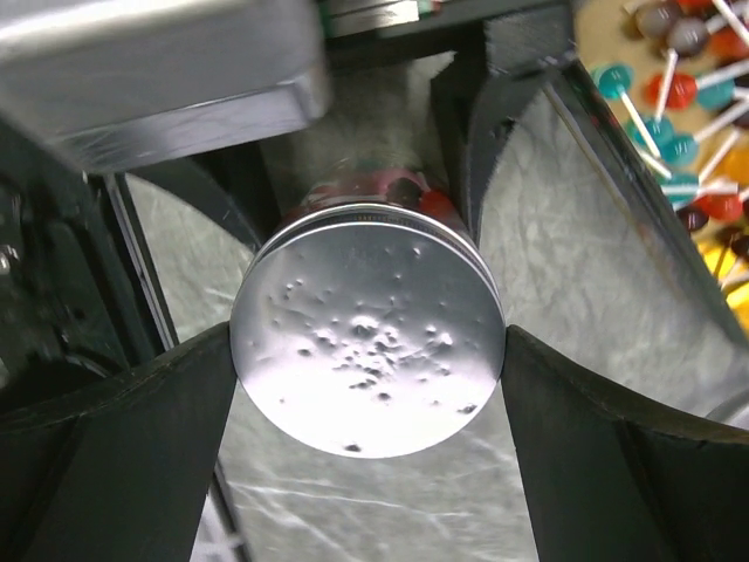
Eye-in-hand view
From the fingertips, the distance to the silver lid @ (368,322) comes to 1.8cm.
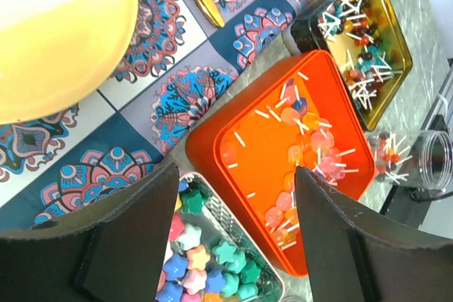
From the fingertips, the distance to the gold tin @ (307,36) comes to 25.0cm.
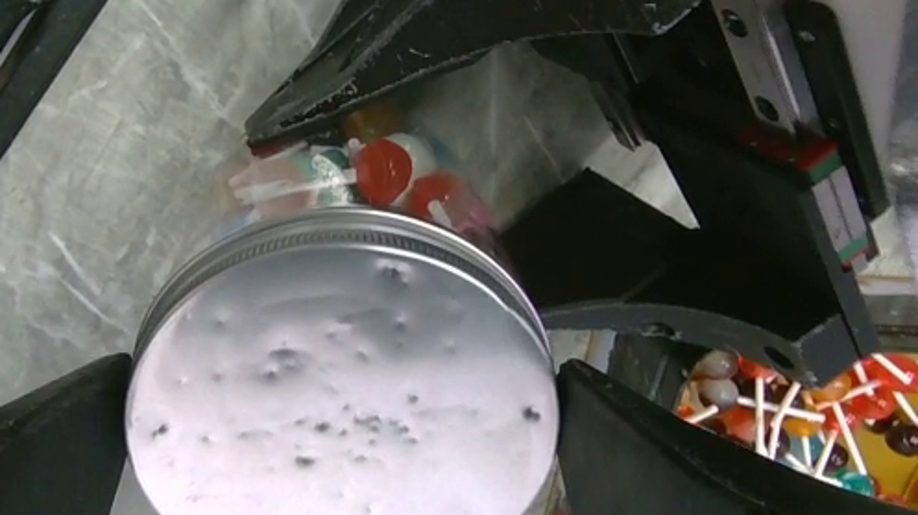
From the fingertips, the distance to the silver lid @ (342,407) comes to 1.5cm.
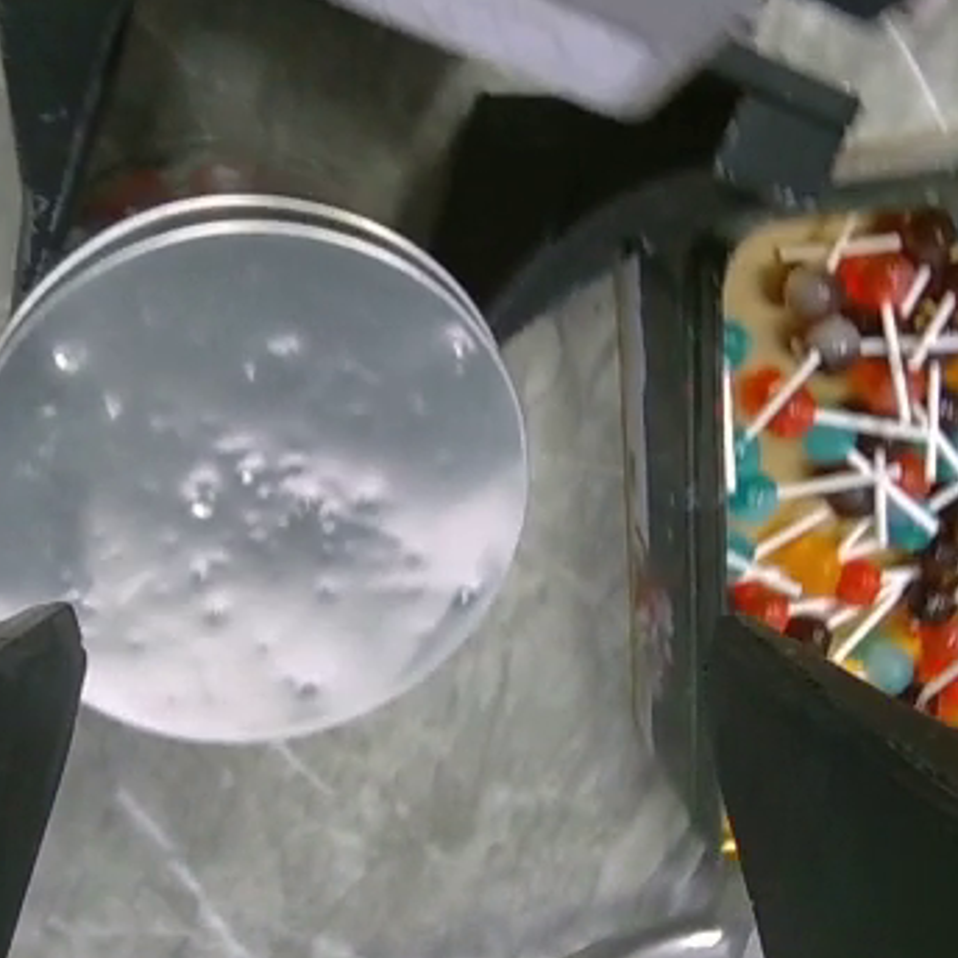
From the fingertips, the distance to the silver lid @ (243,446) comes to 3.4cm.
